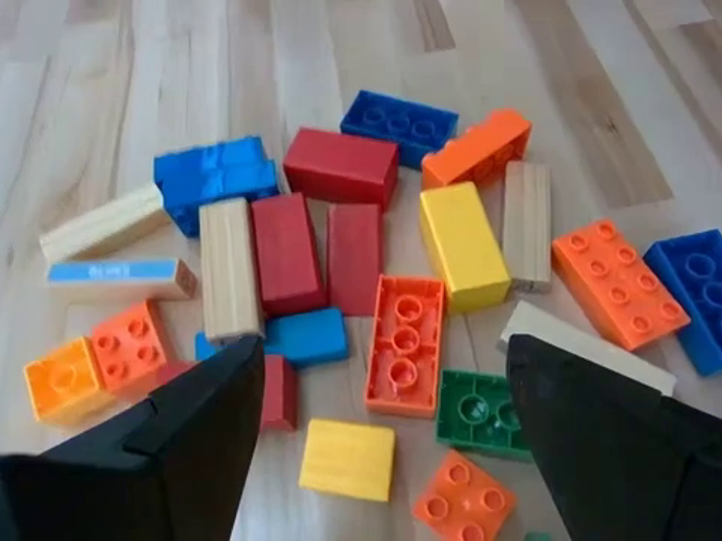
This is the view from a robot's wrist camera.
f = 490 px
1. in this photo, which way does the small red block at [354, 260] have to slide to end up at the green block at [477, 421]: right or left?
right
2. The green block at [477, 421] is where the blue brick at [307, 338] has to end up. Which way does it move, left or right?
right
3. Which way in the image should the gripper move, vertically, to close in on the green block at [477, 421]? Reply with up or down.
down
